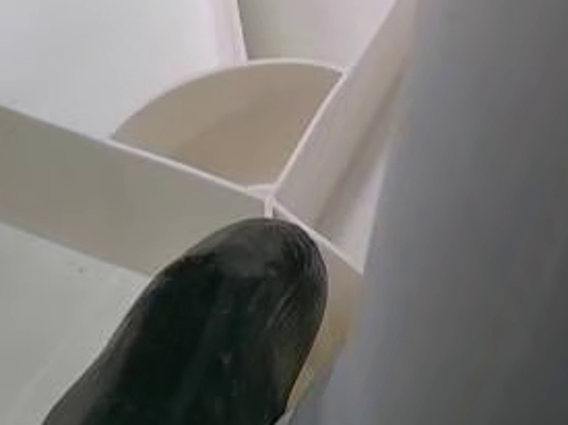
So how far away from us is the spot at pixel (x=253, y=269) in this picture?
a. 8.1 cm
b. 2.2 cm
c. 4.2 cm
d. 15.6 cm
a
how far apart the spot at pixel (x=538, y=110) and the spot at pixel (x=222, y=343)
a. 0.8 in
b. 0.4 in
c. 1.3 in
c
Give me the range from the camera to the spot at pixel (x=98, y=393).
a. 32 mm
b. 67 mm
b
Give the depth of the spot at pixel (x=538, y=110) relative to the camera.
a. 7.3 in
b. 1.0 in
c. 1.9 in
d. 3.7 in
c
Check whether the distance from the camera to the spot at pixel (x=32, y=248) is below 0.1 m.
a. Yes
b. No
b
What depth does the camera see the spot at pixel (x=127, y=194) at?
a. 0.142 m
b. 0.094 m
a
